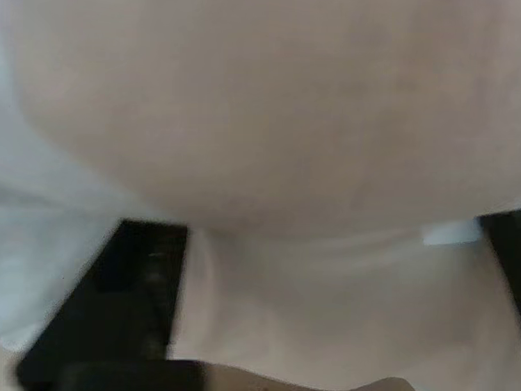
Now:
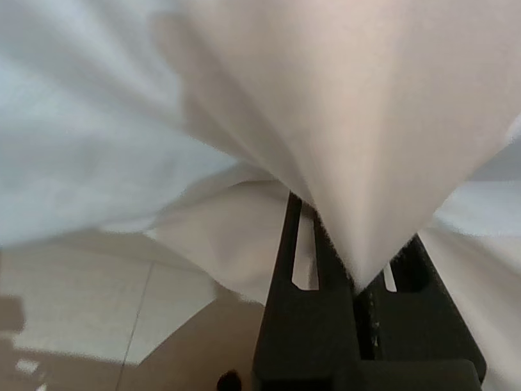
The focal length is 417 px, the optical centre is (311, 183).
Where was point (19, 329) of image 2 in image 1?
out of view
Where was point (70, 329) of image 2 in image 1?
out of view
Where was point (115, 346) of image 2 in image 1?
out of view
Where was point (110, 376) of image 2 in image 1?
out of view
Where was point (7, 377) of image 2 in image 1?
out of view
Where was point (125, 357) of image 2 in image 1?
out of view
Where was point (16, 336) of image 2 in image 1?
out of view
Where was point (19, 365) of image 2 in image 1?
out of view
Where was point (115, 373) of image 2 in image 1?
out of view
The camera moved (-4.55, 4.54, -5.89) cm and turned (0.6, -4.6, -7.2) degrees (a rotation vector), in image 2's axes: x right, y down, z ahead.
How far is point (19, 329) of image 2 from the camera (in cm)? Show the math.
In image 1: out of view, so can't triangulate
Depth by eye: about 61.7 cm
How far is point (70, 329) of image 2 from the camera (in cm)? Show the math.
In image 1: out of view, so can't triangulate
Depth by eye: about 60.9 cm
